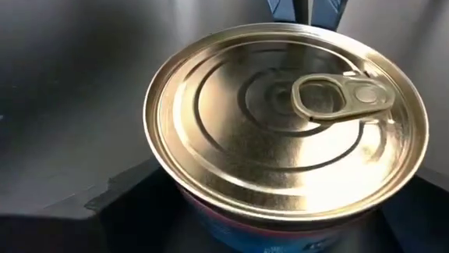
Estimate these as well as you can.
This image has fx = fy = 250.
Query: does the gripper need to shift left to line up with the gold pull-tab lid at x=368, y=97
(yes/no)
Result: No.
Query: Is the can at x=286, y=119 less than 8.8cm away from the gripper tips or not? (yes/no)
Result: Yes.
